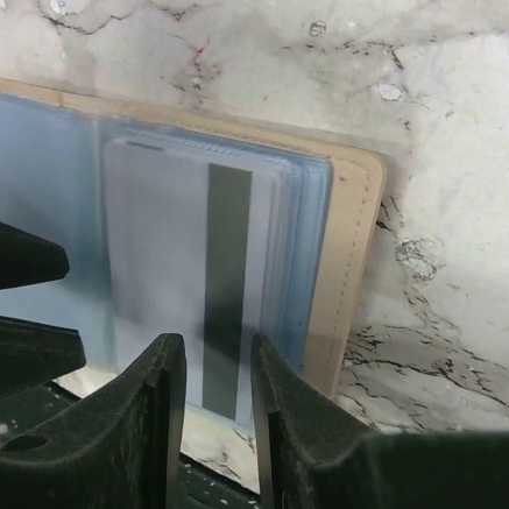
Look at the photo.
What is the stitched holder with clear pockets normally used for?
Holding cards
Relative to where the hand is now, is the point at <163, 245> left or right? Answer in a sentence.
The side of the gripper that the point at <163, 245> is on is the left.
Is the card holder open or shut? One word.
Open
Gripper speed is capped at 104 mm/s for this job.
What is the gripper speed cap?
104 mm/s
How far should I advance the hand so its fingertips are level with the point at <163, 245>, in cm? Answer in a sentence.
The fingertips would draw level with the point at <163, 245> after a forward move of 2.6cm.
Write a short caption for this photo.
Black gripper fingers reach over an open tan card holder on a marbled surface.
